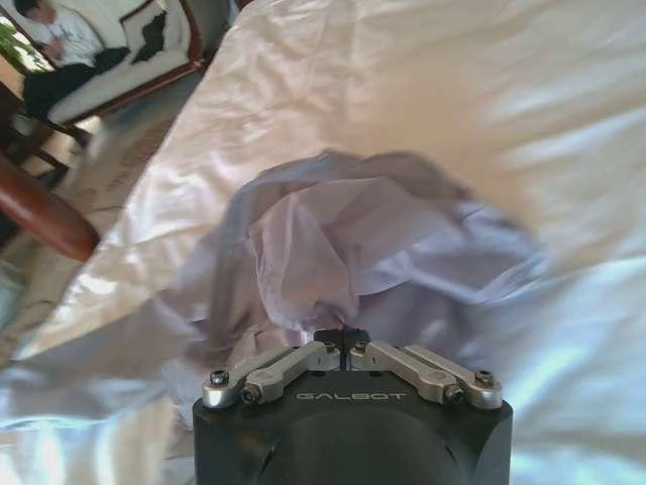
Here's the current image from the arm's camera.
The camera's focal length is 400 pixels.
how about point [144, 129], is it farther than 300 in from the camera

nope

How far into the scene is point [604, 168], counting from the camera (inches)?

about 15.1 in

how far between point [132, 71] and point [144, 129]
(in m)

about 0.444 m

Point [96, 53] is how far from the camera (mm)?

about 3550 mm

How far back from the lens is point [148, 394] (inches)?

about 17.5 in

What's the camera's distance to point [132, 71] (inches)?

about 120.7 in

